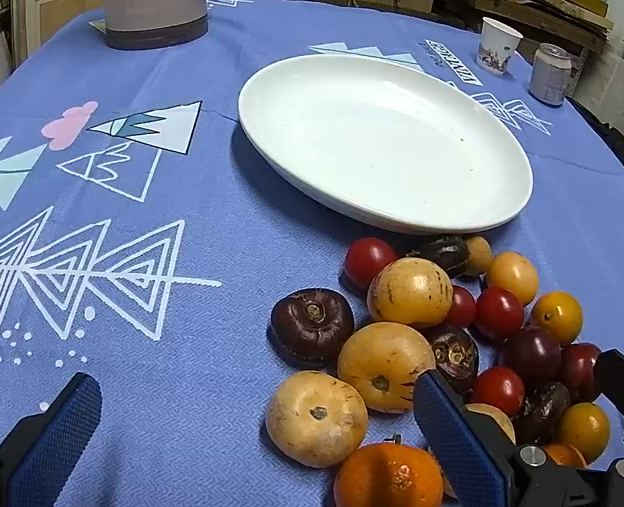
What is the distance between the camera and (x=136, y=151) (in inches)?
11.33

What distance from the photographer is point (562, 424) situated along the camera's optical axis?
166mm

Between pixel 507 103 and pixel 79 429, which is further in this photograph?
pixel 507 103

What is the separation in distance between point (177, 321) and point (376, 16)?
27.45 inches

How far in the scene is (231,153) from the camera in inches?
11.78

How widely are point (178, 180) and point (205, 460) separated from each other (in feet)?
0.647

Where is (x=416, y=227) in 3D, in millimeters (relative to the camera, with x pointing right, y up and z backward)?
(62, 15, -223)

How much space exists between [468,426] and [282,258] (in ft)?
0.553

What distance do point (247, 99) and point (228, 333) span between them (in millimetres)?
192

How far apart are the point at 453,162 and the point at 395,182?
76 millimetres

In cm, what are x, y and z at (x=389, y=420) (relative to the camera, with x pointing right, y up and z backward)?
(4.1, -8.3, -18.0)

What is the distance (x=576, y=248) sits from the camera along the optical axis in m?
0.292

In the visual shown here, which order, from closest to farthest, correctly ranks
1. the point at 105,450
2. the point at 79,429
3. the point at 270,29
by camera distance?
the point at 79,429, the point at 105,450, the point at 270,29

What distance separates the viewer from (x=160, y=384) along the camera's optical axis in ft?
0.566

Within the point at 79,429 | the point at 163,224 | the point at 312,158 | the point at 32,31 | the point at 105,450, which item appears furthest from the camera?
the point at 32,31

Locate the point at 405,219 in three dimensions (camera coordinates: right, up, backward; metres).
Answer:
(0.055, 0.020, -0.223)

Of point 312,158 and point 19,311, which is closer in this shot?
point 19,311

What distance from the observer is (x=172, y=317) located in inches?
7.81

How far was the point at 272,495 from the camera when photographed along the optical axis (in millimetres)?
147

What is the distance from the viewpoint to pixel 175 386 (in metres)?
0.173

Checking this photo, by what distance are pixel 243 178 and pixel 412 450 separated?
0.709ft

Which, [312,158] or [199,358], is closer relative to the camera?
[199,358]

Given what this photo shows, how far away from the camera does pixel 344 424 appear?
150 millimetres
